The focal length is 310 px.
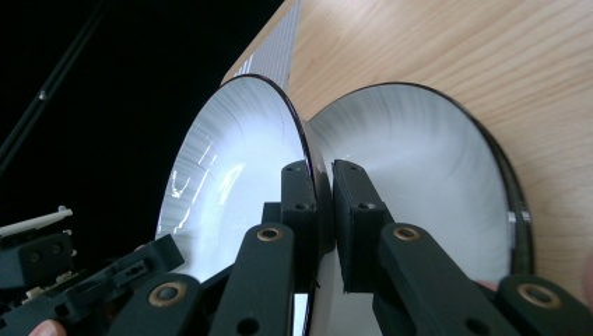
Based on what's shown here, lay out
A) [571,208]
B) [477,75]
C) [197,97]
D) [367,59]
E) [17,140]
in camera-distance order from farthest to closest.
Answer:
1. [197,97]
2. [17,140]
3. [367,59]
4. [477,75]
5. [571,208]

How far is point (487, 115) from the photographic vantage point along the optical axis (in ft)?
0.502

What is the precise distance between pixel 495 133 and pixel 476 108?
20mm

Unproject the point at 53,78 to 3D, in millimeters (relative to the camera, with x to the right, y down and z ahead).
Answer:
(-786, -292, 980)

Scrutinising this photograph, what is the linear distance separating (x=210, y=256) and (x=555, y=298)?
0.587 ft

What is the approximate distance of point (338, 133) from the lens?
0.206 m

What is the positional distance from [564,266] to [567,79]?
79 millimetres

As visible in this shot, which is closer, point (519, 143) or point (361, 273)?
point (361, 273)

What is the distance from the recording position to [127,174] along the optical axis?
43.53 inches

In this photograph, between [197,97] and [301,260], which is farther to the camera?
[197,97]

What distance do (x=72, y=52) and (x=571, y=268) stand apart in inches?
51.69

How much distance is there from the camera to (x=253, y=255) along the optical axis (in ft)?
0.202

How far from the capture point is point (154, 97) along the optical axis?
1.179 meters

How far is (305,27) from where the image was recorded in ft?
1.336

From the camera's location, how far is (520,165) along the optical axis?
13.2cm

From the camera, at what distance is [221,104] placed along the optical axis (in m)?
0.184

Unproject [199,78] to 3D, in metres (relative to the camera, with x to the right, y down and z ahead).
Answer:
(-0.409, -0.381, 1.285)

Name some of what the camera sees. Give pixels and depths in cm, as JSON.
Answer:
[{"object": "top plate", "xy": [231, 168], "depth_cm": 19.2}]
